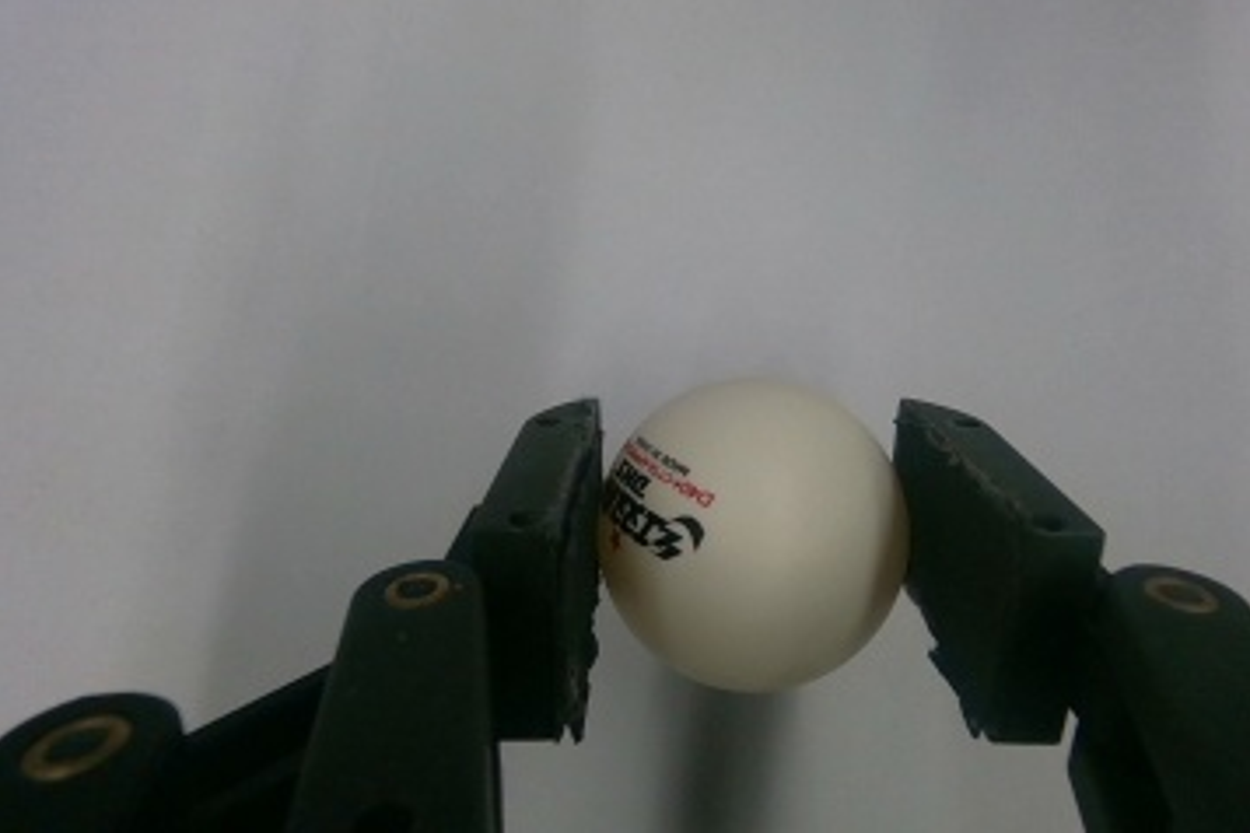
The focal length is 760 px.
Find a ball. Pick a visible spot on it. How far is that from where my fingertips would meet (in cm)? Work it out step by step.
Where the fingertips would meet: pixel (751, 456), depth ≈ 11.2 cm
Ball: pixel (754, 526), depth ≈ 7.3 cm
Ahead = object depth - fingertip depth = 7.3 - 11.2 = -3.9 cm
Right of the fingertips ≈ -0.3 cm
Down from the fingertips ≈ 0.4 cm
Total distance = sqrt(ahead^2 + right^2 + down^2) = sqrt((-3.9)^2 + (-0.3)^2 + 0.4^2) = 3.9 cm
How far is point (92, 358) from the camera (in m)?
0.15
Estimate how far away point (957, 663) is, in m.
0.07
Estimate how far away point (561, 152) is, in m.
0.16
